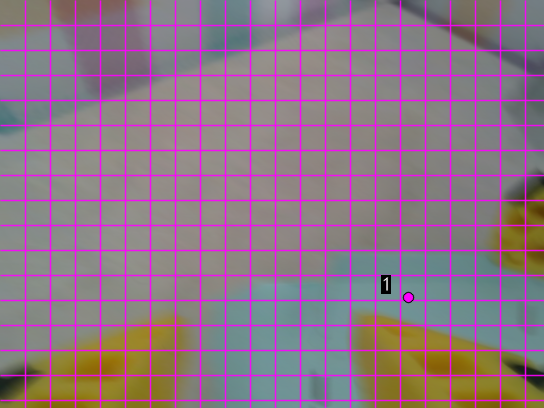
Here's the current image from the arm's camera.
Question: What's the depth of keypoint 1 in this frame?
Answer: 22.6 cm

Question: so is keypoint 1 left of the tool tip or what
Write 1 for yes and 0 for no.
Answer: 0

